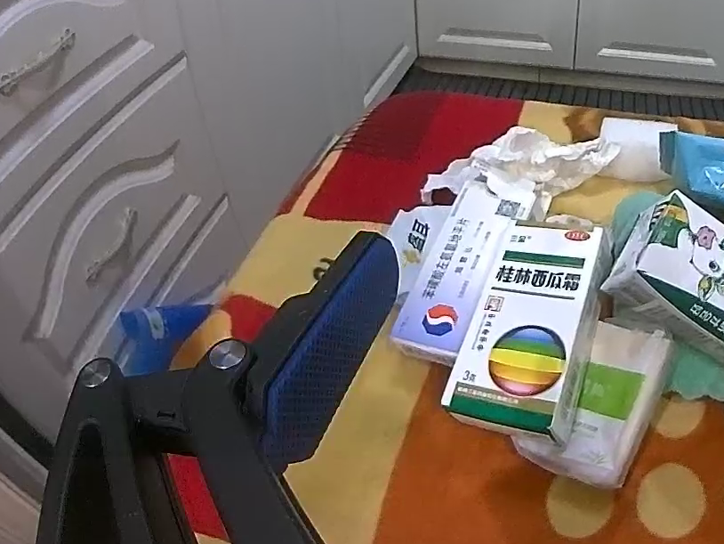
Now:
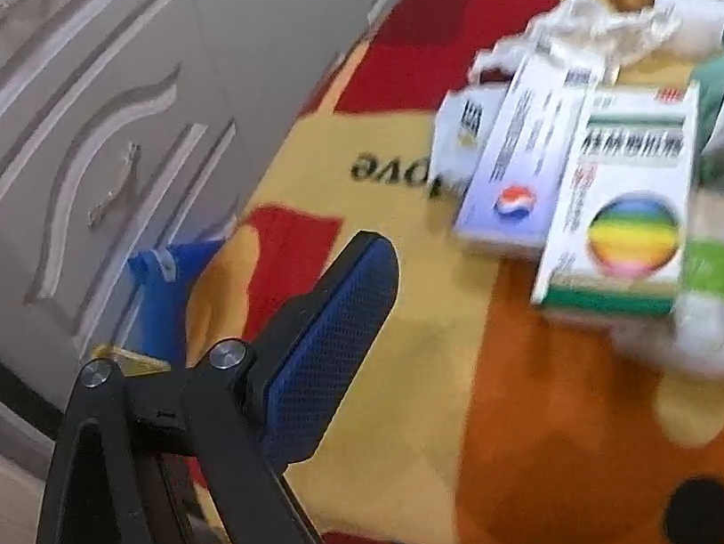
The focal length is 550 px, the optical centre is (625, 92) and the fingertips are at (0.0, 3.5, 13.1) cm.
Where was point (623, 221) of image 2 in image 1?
[519, 347]
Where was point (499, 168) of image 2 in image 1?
[430, 287]
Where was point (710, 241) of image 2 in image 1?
[604, 367]
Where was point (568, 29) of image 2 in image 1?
[506, 161]
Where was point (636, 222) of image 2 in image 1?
[529, 348]
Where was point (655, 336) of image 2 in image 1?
[544, 444]
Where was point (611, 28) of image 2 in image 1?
[549, 158]
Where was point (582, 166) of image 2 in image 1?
[493, 294]
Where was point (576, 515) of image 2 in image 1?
out of view
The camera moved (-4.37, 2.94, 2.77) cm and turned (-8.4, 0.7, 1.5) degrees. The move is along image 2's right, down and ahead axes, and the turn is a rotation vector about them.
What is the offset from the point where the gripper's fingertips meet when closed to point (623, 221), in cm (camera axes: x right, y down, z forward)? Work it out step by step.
Same point in image 1: (519, 347)
Lens distortion: too large to triangulate
Depth by eye ≈ 19.8 cm
Right of the camera = (x - centre x) * depth / focal length = (623 - 625) * 19.8 / 550 = -0.1 cm
Down from the camera = (y - centre y) * depth / focal length = (221 - 92) * 19.8 / 550 = 4.6 cm
From the fingertips = (right, down, depth) - fingertips = (-0.1, 4.6, 19.8) - (0.0, 3.5, 13.1) = (-0.1, 1.1, 6.7) cm
Would closing now pinch that exact spot? no
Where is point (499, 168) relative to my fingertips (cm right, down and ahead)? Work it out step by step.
Same point in image 1: (430, 287)
Lens distortion: too large to triangulate
Depth by eye ≈ 23.8 cm
Right of the camera ≈ -5.6 cm
Down from the camera ≈ 3.4 cm
From the fingertips = (right, down, depth) - fingertips = (-5.6, 3.4, 23.8) - (0.0, 3.5, 13.1) = (-5.6, -0.1, 10.7) cm
Would closing now pinch that exact spot? no
